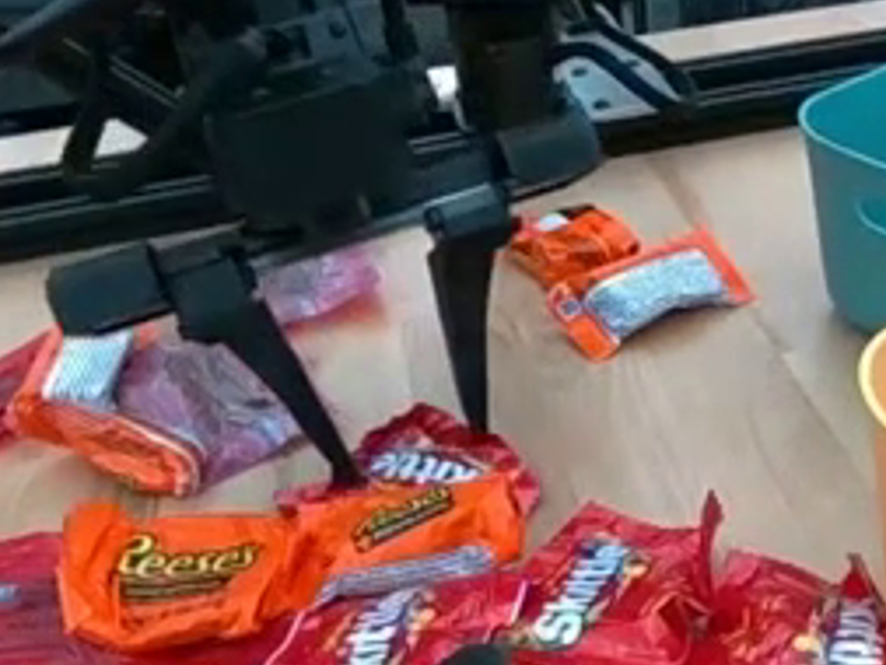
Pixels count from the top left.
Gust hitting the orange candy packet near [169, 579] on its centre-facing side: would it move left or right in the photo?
Left

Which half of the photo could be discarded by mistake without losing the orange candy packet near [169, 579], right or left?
Right

